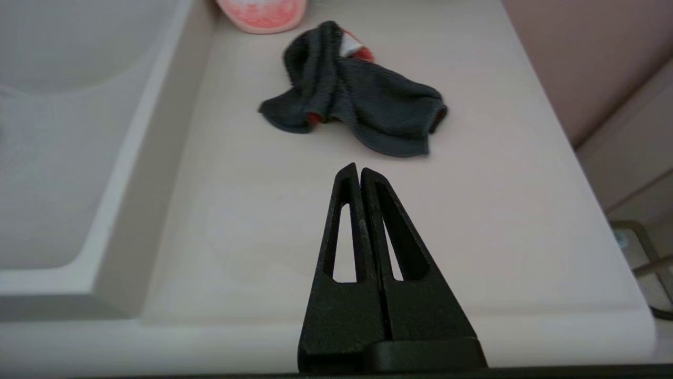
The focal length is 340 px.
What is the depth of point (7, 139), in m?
0.417
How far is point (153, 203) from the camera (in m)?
0.277
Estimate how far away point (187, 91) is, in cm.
34.0
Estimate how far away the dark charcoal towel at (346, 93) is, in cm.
34.4
